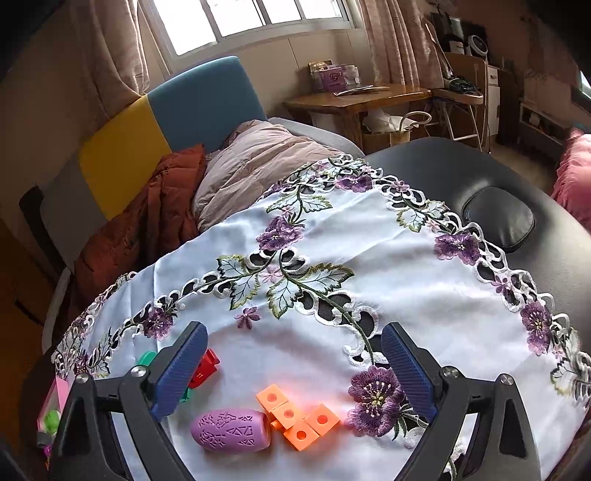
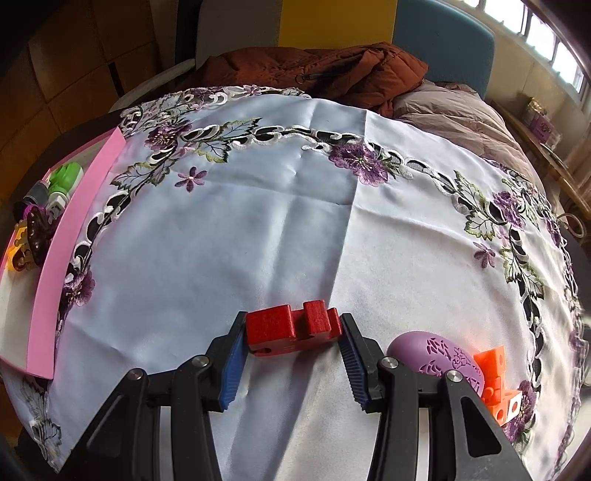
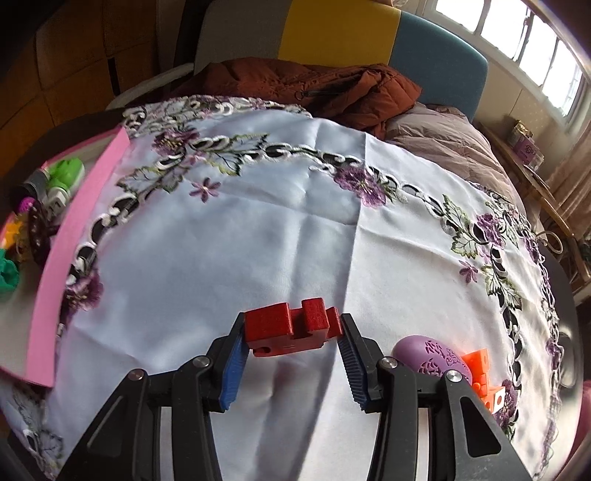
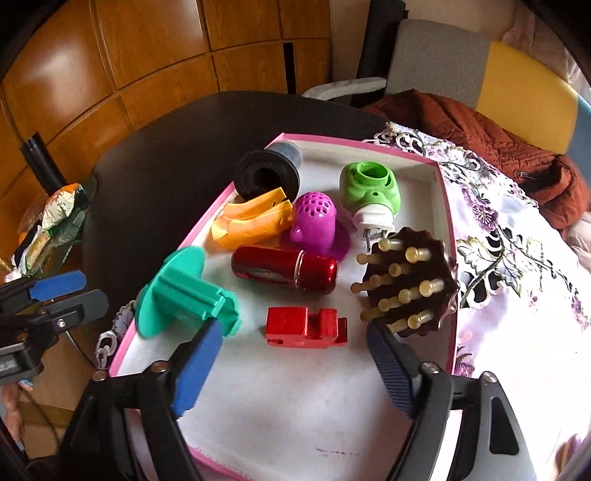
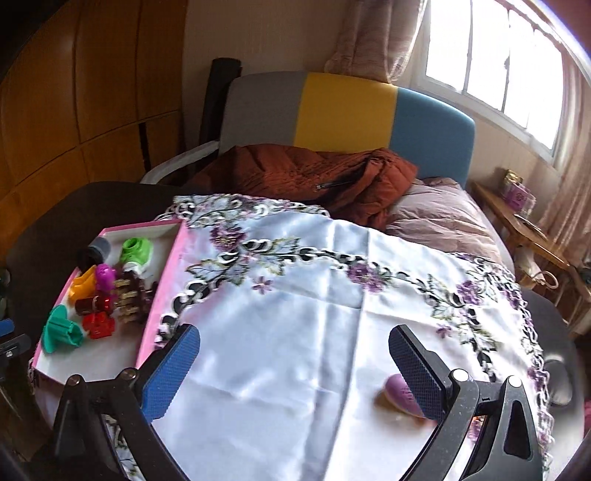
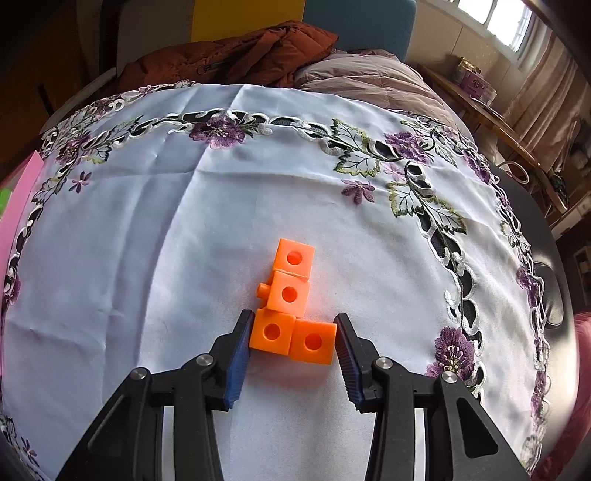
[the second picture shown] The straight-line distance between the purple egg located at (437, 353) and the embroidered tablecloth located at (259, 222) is 139 millimetres.
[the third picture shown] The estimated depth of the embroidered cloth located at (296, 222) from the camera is 181 millimetres.
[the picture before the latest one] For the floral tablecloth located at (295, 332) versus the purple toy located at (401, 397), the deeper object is the floral tablecloth.
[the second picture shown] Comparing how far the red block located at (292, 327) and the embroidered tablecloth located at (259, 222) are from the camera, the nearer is the red block.
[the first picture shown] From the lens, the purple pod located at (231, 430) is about 138 millimetres away.
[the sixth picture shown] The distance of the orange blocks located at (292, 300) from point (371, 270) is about 62 millimetres.
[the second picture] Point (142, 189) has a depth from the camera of 164 millimetres.
